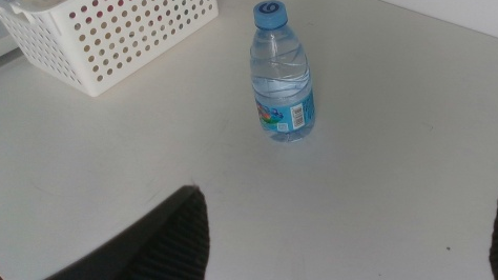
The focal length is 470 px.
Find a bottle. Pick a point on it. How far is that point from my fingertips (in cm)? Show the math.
Where the fingertips would meet: pixel (349, 221), depth: about 11.9 cm
Bottle: pixel (278, 60), depth: about 46.8 cm
Ahead = object depth - fingertip depth = 46.8 - 11.9 = 34.9 cm
Right of the fingertips: about -4.8 cm
Down from the fingertips: about -6.4 cm
Straight-line distance = sqrt(ahead^2 + right^2 + down^2) = sqrt(34.9^2 + (-4.8)^2 + (-6.4)^2) = 35.8 cm
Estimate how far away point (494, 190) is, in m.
0.47
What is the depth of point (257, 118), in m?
0.58
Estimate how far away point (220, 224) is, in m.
0.46
